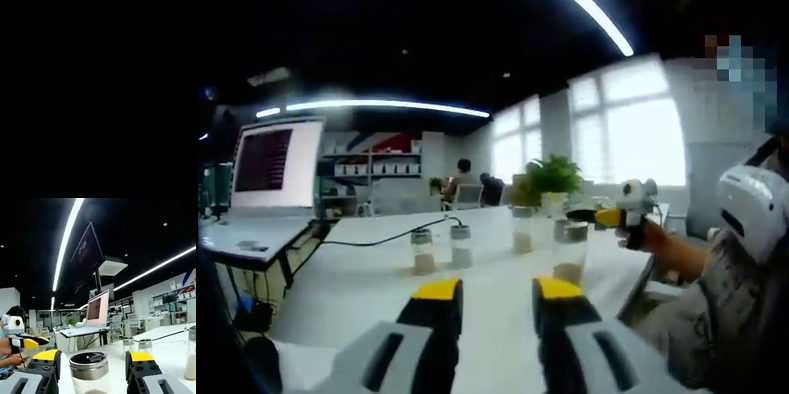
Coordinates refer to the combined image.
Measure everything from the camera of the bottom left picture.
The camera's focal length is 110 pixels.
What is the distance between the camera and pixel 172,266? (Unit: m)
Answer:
Estimated at 3.88 metres.
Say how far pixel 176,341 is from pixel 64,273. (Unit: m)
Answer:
They're about 4.00 metres apart.
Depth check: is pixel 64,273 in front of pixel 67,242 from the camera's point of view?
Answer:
no
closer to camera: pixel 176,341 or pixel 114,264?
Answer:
Pixel 176,341, by the look of it.
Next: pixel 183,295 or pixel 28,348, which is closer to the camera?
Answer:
Pixel 28,348.
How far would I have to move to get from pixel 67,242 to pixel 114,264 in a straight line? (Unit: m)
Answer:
It's about 1.67 metres.
